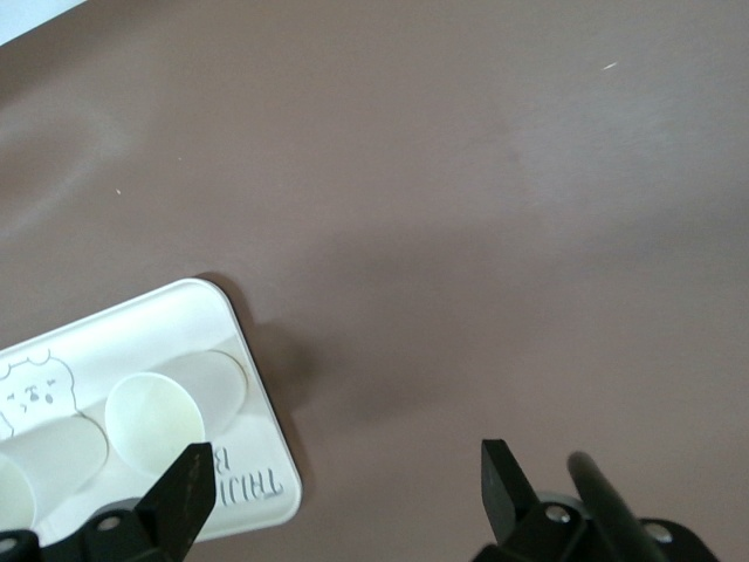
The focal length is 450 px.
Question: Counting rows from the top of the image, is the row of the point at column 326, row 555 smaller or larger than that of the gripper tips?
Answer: Larger.

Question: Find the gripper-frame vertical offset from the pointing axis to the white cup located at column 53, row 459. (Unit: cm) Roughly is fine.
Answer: Down 11 centimeters.

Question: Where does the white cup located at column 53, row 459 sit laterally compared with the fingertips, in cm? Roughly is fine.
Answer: Left 25 centimeters.

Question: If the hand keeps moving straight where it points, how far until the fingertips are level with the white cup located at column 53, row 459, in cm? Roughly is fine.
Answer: 19 centimeters.

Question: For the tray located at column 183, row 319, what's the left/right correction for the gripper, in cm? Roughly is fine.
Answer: Left 15 centimeters.

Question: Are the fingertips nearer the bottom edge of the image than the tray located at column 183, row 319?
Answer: Yes.

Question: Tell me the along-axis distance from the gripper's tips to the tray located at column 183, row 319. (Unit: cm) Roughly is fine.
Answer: 22 centimeters.

